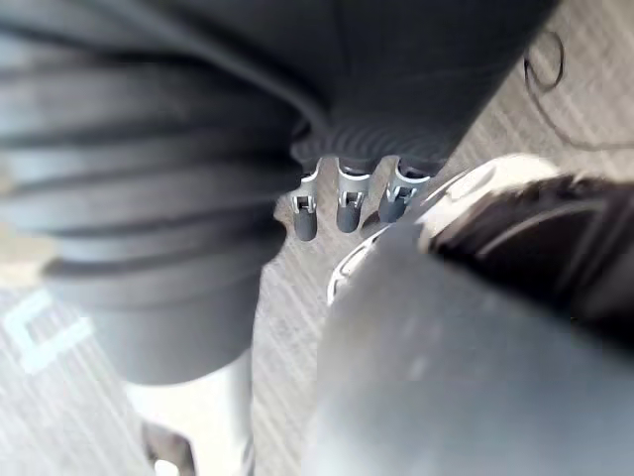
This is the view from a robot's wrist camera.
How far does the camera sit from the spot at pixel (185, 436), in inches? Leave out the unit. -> 3.1
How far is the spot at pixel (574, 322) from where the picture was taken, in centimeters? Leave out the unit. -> 7.9
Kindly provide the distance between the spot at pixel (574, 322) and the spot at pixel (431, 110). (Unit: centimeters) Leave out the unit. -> 6.9
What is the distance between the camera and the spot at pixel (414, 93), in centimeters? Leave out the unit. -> 7.6
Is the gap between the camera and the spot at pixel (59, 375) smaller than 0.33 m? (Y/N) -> N
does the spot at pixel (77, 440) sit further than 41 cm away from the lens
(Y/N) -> Y
